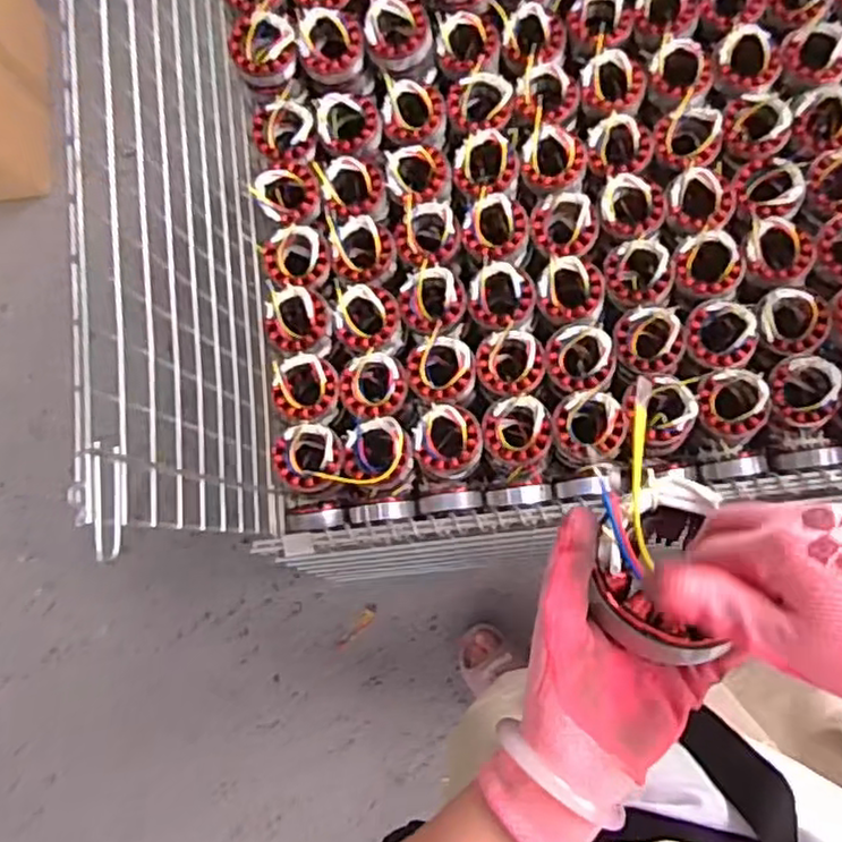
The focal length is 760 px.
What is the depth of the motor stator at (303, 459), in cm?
96.0
